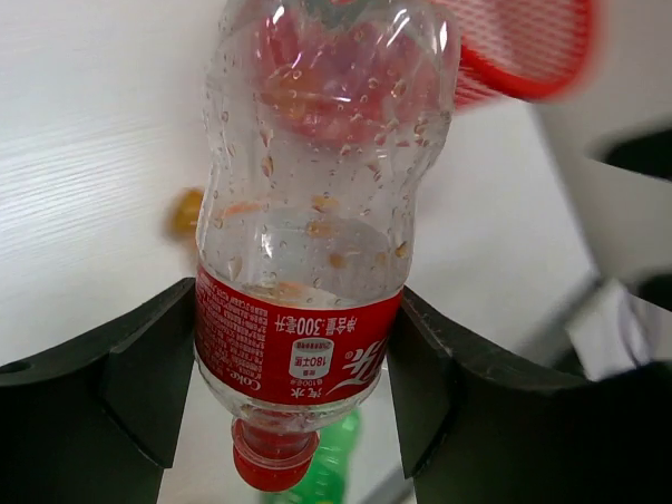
How close are the fingertips to the green bottle, distance-wise? -> 24.4 cm
